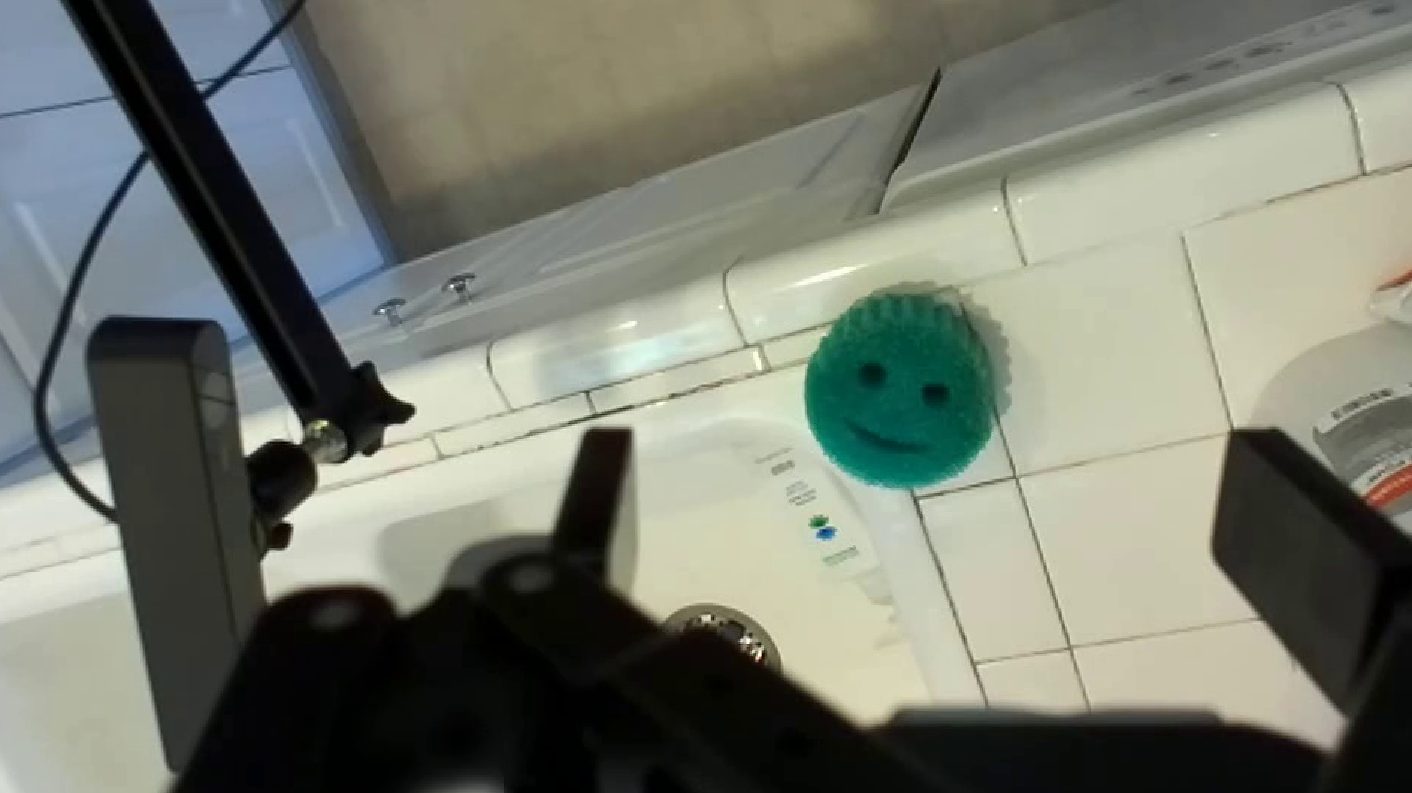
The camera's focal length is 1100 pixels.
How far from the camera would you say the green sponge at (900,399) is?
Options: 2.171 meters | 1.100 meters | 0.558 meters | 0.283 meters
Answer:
0.558 meters
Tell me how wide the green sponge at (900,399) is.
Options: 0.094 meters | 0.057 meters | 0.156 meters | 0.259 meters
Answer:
0.094 meters
